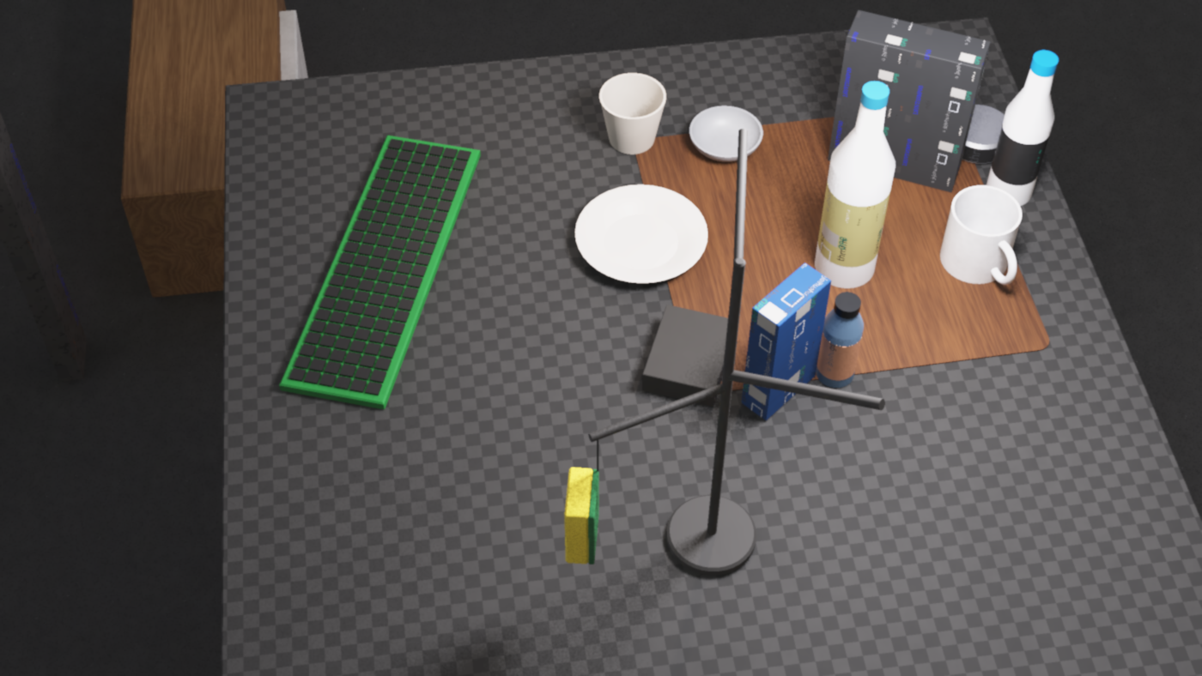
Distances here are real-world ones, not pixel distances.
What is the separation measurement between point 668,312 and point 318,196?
509 mm

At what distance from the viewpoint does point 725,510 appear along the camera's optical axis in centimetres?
187.6

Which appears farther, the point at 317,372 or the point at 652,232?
the point at 652,232

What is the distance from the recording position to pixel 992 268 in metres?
2.082

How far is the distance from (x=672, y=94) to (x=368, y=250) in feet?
1.641

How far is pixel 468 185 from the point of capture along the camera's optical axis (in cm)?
220.2

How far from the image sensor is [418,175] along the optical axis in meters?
2.202

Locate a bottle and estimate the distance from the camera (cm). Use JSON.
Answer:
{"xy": [1025, 132], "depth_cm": 208.5}

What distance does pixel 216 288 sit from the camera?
3253 mm

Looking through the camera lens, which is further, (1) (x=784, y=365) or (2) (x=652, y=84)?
(2) (x=652, y=84)

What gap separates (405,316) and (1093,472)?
32.97 inches

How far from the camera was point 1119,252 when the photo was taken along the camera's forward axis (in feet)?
10.941

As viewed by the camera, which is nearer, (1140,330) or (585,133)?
(585,133)

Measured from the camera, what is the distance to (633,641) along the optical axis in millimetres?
1788

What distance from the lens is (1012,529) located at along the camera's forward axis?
187.7cm

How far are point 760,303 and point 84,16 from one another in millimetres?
2445

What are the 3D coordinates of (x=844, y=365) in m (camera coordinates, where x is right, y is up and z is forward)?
(0.287, -0.032, 1.965)

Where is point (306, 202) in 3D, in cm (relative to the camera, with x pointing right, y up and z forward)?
(-38.6, 17.9, 219.0)
